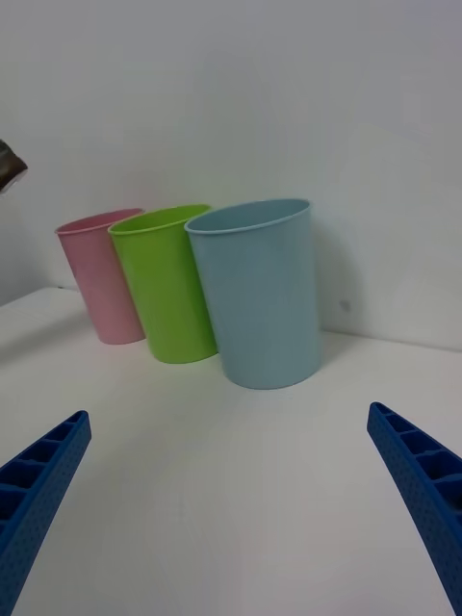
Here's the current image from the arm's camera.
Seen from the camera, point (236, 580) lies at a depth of 30cm.
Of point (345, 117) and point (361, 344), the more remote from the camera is point (361, 344).
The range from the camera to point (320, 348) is 55cm.
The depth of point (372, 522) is 32cm.
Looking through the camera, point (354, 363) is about 53cm away.
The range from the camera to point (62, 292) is 108cm.
